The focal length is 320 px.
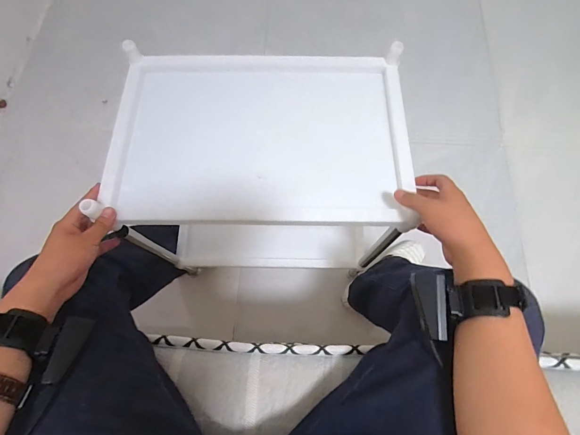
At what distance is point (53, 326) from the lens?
34.1 cm

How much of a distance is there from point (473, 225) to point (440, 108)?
0.896 m

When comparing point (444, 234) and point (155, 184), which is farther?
point (155, 184)

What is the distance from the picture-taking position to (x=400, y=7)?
1233 mm

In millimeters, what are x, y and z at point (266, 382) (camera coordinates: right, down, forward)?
(-33, 227, 438)

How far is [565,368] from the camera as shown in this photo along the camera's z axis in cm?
43.1

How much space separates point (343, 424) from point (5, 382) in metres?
0.331

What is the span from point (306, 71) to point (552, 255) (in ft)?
2.859

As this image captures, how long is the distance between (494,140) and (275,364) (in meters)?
0.961

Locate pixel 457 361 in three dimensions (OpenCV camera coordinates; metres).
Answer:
(0.164, 0.141, 0.313)

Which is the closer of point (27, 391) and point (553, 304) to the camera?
point (27, 391)

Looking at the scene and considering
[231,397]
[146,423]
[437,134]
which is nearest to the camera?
[146,423]

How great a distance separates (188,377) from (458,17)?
145.3 centimetres

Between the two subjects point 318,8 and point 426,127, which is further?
point 318,8

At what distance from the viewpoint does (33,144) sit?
3.294 ft

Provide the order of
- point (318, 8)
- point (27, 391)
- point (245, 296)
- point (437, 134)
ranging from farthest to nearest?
point (318, 8) > point (437, 134) > point (245, 296) > point (27, 391)

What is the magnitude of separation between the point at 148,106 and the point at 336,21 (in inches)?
39.65

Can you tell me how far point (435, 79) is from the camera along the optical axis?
3.784ft

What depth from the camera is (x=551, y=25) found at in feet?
4.270

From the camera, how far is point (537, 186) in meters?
0.949

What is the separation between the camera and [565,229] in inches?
35.41

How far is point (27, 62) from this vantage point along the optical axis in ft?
3.533

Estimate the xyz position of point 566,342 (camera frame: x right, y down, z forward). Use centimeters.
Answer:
(74.9, 33.9, 86.4)
